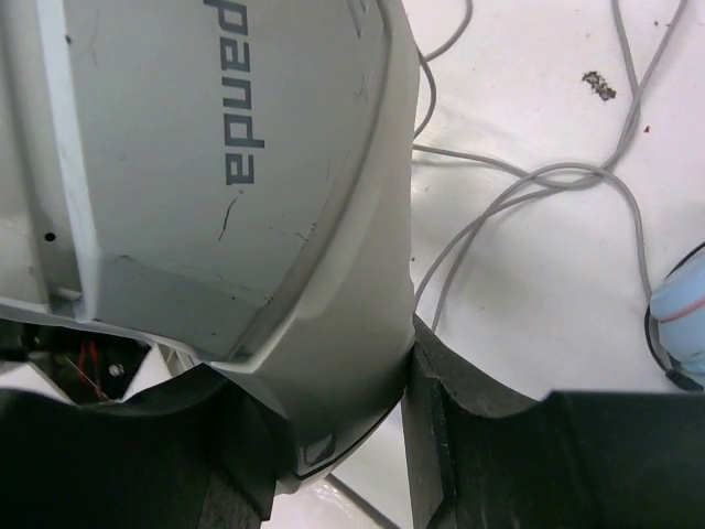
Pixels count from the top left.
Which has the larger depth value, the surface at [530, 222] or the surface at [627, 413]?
The surface at [530, 222]
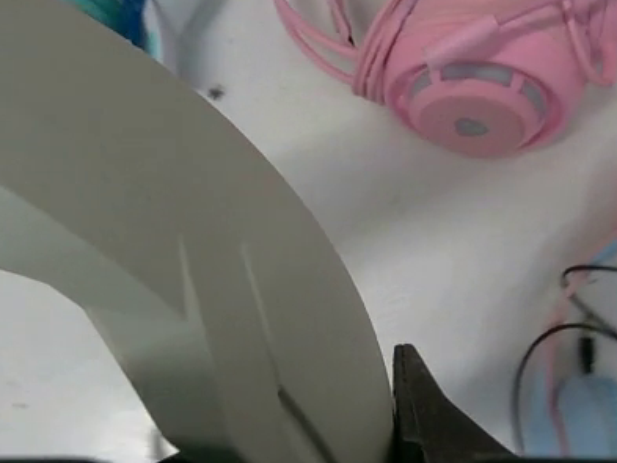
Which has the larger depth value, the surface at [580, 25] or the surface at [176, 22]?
The surface at [176, 22]
